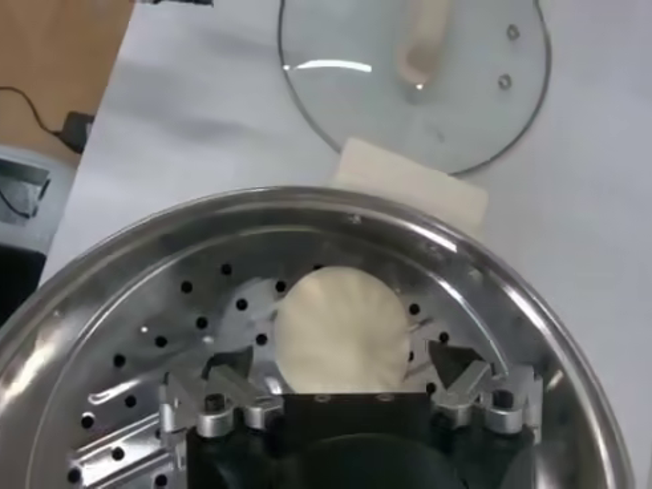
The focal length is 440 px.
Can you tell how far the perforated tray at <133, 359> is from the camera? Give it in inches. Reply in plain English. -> Looking through the camera, the perforated tray at <133, 359> is about 9.5 inches away.
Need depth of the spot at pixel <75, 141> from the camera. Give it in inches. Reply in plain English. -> The spot at pixel <75, 141> is at a depth of 43.1 inches.
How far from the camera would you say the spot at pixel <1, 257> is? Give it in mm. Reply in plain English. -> From where the picture was taken, the spot at pixel <1, 257> is about 796 millimetres away.
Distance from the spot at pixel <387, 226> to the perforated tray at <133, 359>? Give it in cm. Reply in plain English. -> Taking depth into account, the perforated tray at <133, 359> and the spot at pixel <387, 226> are 15.9 centimetres apart.
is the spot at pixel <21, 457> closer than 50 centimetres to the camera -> yes
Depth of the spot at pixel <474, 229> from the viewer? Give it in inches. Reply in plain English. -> Along the camera's viewing axis, the spot at pixel <474, 229> is 8.7 inches out.
